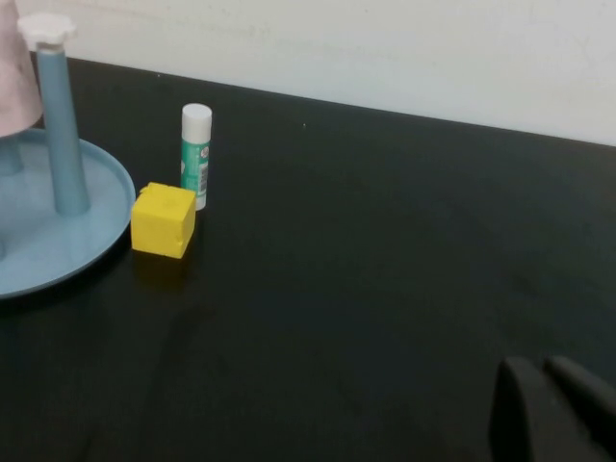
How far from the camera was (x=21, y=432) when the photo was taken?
300 mm

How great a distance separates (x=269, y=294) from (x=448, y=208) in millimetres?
202

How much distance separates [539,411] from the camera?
0.09 metres

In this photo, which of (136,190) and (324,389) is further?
(136,190)

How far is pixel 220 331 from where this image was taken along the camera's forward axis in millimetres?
371

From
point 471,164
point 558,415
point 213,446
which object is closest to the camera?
point 558,415

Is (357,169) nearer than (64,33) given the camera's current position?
No

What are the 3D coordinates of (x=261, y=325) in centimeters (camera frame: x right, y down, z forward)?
(-2.6, 5.7, 38.0)

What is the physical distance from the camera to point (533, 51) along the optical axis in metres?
0.61

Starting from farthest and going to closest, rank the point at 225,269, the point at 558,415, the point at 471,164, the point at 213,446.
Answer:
the point at 471,164, the point at 225,269, the point at 213,446, the point at 558,415

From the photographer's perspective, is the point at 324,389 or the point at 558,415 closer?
the point at 558,415

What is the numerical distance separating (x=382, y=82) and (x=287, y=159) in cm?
17.8

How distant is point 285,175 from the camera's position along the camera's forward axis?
0.51 metres

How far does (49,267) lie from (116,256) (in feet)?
0.14

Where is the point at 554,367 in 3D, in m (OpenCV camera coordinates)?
(0.046, 0.024, 0.107)

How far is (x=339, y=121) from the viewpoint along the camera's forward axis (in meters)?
0.59

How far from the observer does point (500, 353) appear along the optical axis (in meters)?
0.40

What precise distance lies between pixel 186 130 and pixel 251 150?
12.7 centimetres

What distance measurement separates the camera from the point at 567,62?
0.62m

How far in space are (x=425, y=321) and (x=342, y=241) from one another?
93mm

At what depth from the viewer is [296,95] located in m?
0.63

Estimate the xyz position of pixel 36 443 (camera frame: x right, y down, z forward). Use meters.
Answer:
(-0.134, 0.104, 0.298)

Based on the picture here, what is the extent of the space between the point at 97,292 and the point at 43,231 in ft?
0.22
